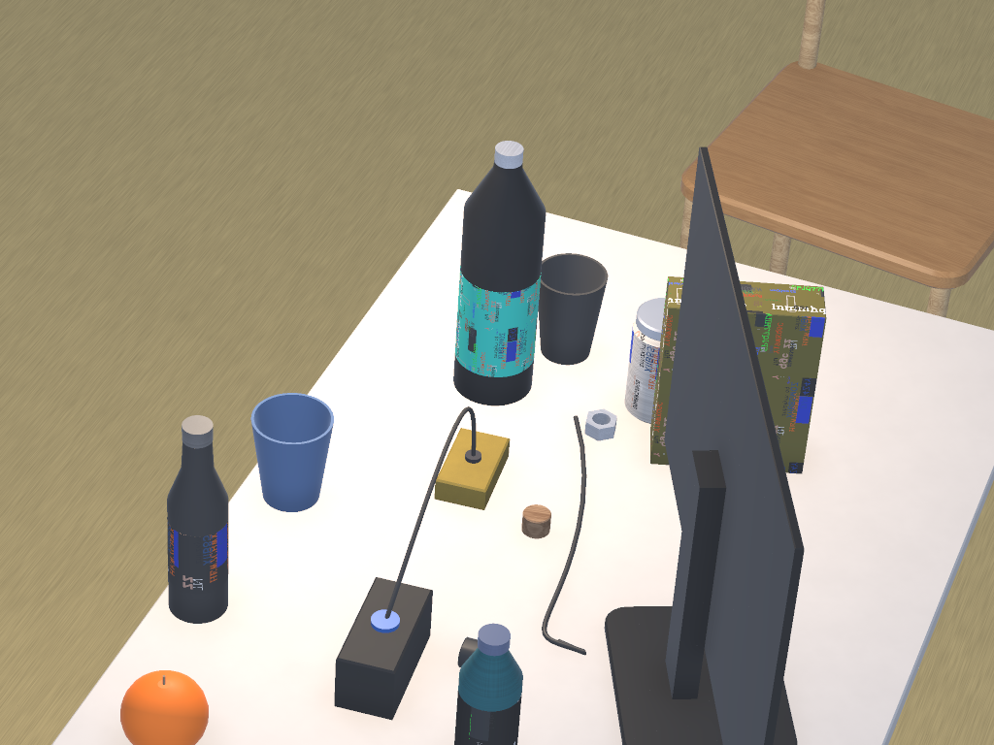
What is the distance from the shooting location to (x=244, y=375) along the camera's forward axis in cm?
449.6

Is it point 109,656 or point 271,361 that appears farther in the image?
point 271,361

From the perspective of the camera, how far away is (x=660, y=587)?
3021 mm

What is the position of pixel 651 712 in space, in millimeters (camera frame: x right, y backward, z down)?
(151, -2860, 332)

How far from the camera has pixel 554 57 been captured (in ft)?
17.351

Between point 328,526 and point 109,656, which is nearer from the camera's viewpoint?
point 328,526

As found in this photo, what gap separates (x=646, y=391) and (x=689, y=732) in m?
0.491

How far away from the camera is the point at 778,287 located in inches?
121.69

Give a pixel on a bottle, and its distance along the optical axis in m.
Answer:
(197, 530), 2.862 m

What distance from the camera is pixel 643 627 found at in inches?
116.41

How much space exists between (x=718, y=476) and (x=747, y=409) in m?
0.132

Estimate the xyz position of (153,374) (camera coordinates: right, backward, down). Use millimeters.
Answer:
(-524, -4485, 4)

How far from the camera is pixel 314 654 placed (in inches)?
114.64

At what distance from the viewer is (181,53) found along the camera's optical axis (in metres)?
5.225

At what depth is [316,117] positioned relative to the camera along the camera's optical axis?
5.085 m

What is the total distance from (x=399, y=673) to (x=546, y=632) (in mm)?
192

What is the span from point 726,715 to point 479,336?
24.98 inches
